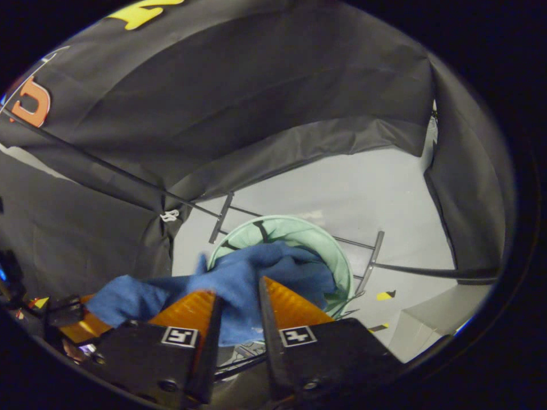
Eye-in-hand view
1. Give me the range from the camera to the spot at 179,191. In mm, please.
Around 1008 millimetres.
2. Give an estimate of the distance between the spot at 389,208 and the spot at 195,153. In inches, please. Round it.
I'd say 39 inches.
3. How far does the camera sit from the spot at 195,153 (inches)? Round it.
I'd say 31 inches.
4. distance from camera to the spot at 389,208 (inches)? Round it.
Somewhere near 30 inches.
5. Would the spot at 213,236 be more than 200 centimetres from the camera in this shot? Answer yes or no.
no
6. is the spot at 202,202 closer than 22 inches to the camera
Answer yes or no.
no
